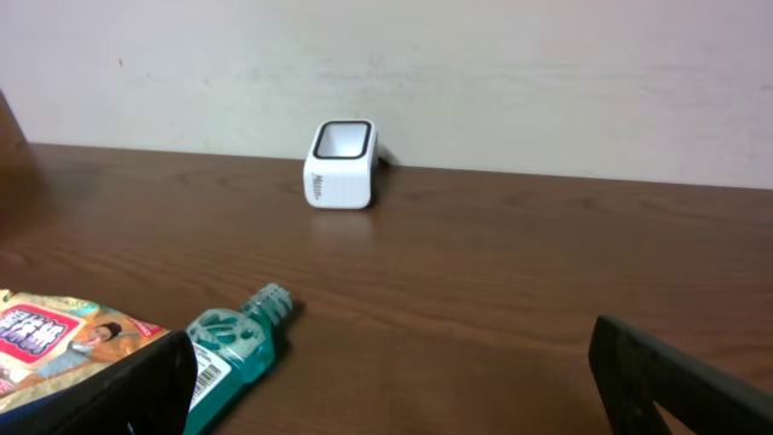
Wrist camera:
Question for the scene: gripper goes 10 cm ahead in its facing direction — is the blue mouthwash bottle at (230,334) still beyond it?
Yes

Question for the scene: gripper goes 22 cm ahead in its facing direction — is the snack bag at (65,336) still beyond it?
No

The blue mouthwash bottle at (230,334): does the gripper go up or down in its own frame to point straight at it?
Down

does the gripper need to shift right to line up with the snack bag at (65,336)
No

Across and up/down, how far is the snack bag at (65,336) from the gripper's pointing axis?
Left by 24.2 cm and down by 13.5 cm

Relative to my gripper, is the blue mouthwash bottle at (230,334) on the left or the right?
Left

